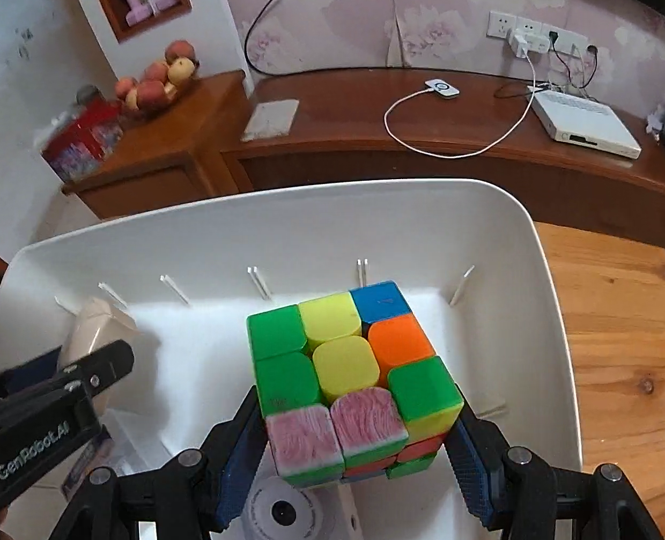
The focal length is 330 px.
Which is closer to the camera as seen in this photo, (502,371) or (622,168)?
(502,371)

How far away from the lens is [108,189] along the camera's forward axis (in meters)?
0.717

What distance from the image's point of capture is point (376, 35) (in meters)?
0.802

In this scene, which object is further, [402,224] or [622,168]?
[622,168]

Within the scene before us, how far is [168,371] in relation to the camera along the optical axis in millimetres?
187

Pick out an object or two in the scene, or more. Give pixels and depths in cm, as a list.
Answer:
- multicoloured puzzle cube [346,372]: 9.3 cm
- white bin [539,302]: 10.0 cm

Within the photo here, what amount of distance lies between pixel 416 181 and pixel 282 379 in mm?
87

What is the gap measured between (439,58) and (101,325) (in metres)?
1.076

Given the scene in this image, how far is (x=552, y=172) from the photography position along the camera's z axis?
26.61 inches

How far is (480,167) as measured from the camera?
0.717m

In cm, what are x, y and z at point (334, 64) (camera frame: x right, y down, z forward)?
(-0.6, -66.0, 91.2)

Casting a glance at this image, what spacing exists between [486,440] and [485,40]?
1.083 metres

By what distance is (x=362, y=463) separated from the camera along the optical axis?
0.082 m

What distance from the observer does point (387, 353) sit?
95 millimetres

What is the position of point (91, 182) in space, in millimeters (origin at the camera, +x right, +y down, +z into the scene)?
(-636, -249, 685)

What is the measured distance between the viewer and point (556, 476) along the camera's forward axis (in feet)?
0.186

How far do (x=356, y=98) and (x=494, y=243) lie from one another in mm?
823

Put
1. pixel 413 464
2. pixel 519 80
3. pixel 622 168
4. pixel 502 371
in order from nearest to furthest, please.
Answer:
pixel 413 464 → pixel 502 371 → pixel 622 168 → pixel 519 80
